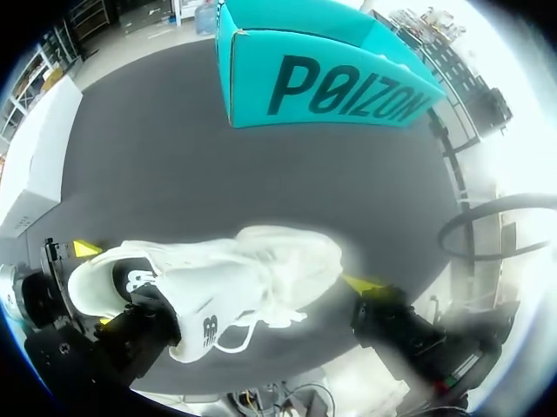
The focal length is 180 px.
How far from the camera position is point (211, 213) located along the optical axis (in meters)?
0.222

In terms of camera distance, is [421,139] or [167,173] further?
[421,139]

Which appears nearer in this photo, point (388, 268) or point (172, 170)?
point (172, 170)

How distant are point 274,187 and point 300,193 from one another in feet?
0.120

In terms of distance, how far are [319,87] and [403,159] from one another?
25.2 centimetres

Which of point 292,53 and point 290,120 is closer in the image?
point 292,53

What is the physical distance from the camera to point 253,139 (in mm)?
248

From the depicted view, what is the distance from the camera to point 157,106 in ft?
0.746

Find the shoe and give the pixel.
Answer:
[236, 278]

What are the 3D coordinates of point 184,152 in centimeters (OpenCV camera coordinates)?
(-12.2, -8.1, 22.7)

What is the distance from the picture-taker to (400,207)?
0.928 ft

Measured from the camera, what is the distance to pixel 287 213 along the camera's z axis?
240 millimetres

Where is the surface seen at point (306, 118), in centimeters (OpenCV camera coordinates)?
(5.3, -14.3, 25.7)

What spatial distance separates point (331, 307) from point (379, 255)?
11.5 centimetres

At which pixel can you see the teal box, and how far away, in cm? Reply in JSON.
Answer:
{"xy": [331, 78], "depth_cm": 17.1}

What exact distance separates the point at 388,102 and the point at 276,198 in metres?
0.255

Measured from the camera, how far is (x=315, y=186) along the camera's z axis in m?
0.253

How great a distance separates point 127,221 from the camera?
196 millimetres

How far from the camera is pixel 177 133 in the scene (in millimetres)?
228
